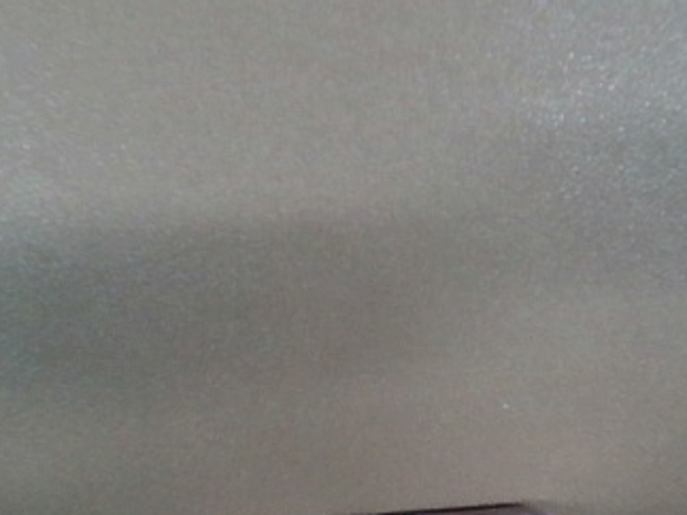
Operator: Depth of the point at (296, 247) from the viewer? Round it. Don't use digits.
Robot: Fifteen centimetres.
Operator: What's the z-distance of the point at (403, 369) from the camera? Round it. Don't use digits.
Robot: Fifteen centimetres.
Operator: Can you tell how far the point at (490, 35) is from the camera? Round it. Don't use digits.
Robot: Fifteen centimetres.
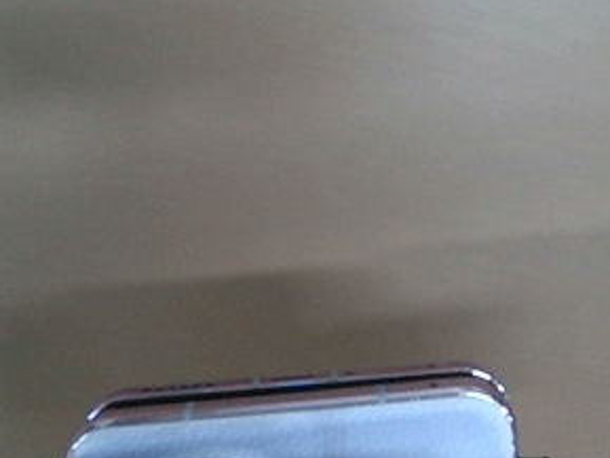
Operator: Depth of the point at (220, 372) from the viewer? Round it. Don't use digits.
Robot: Twenty-three centimetres.
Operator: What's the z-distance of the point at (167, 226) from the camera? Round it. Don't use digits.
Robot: Twenty-two centimetres.
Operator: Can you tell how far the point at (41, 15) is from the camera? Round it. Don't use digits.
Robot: Twenty centimetres.
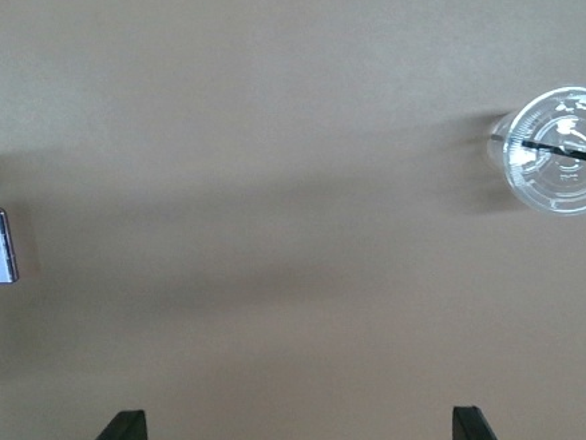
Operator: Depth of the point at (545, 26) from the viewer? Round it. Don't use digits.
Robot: Forty-eight centimetres.
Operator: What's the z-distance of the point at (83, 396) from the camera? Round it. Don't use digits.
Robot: Sixty-four centimetres.
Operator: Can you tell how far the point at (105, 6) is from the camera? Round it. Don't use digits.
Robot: Fifty-five centimetres.
